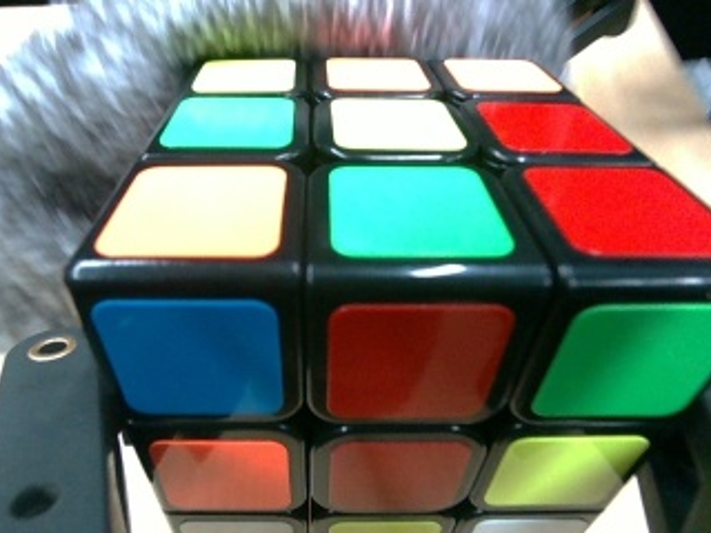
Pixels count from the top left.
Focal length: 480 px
depth to the cube at pixel (418, 276) (mm):
54
lens-to-point at (123, 280) distance (mm):
53
distance from camera to the point at (389, 449) (mm):
74
the point at (81, 420) z-depth (mm):
58
the point at (429, 265) distance to camera (mm):
54
depth of the point at (205, 387) (mm):
64
the cube at pixel (418, 276)–the point at (123, 280) distance (mm):
33
the point at (465, 369) depth (mm):
63
